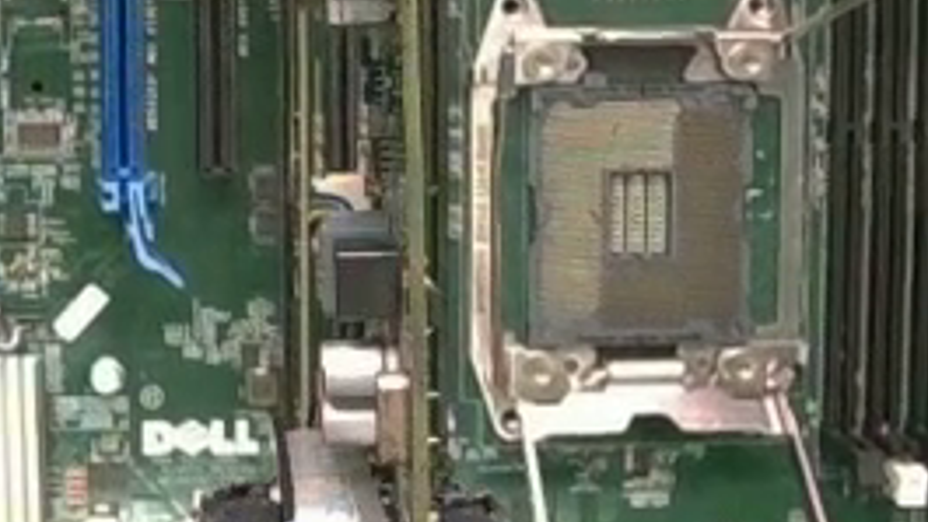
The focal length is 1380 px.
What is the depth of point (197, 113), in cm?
30.3
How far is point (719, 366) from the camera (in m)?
0.310
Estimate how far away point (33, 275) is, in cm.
30.9
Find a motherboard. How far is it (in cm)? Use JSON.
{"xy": [15, 127], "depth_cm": 30.7}
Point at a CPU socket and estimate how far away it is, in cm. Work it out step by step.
Position in the image: (632, 155)
Opposite edges: (635, 29), (635, 422)
Apparent size = 422 − 29 = 393 px
Actual size ≈ 8.7 cm
Depth = focal length × actual size / apparent size = 1380 × 8.7 / 393 = 30.5 cm
